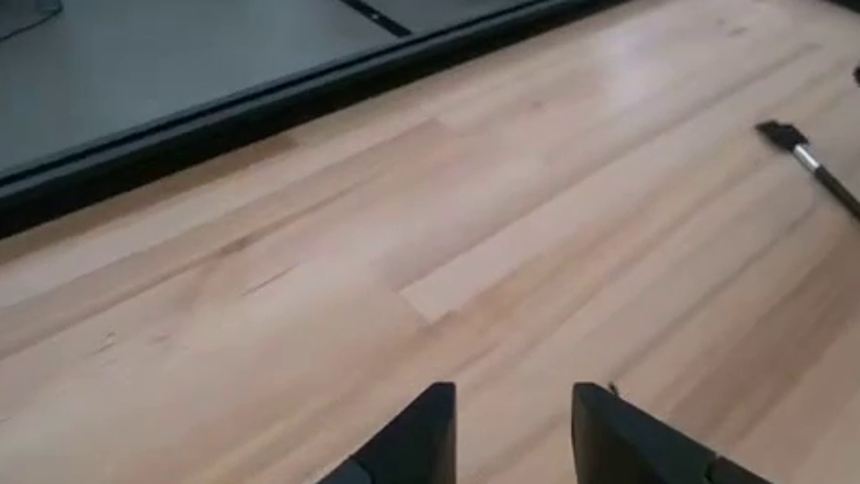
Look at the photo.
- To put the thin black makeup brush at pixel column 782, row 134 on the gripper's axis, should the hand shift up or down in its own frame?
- Go up.
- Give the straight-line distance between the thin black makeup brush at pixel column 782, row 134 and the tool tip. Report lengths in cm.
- It measures 35.1 centimetres.
